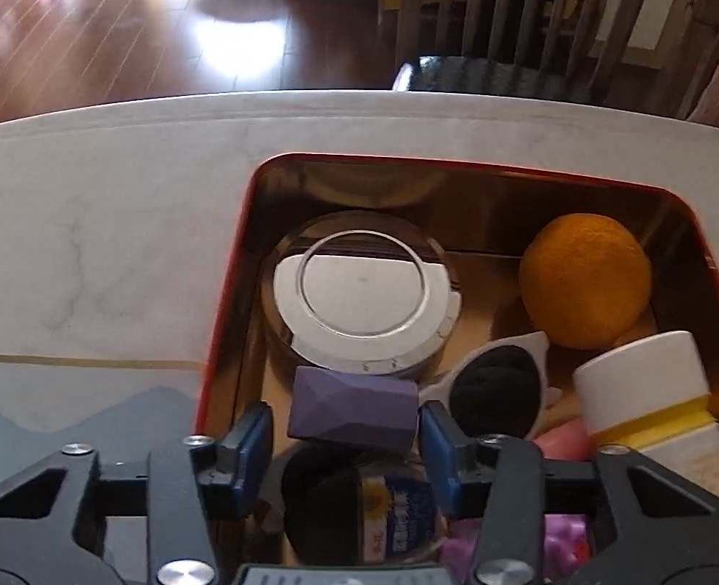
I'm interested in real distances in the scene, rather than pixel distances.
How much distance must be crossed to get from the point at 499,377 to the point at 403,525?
0.07m

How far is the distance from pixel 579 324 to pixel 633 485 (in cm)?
10.7

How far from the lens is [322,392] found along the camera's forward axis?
16.0cm

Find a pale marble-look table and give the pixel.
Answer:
(77,251)

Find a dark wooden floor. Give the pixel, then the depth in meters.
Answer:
(149, 19), 1.900 meters

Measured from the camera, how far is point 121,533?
17.3 centimetres

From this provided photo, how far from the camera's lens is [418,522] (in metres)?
0.15

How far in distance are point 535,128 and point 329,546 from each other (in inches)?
10.80

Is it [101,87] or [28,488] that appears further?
[101,87]

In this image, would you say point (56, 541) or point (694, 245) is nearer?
point (56, 541)

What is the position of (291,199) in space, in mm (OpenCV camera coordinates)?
(-27, -37, 215)

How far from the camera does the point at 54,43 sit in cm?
179.8

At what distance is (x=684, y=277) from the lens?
20.0 centimetres

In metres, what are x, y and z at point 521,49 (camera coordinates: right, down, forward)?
(0.316, -0.469, 0.949)

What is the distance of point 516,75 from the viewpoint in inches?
37.94

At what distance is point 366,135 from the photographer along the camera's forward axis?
0.999ft

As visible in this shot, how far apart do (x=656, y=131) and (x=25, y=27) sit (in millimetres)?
2562

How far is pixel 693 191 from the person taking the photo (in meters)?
0.30
